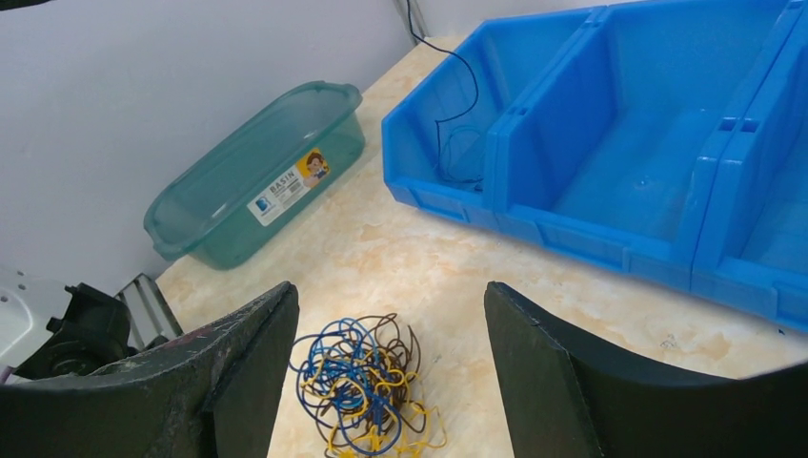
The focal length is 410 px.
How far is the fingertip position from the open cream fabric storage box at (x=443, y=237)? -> The camera can't see the open cream fabric storage box from here.
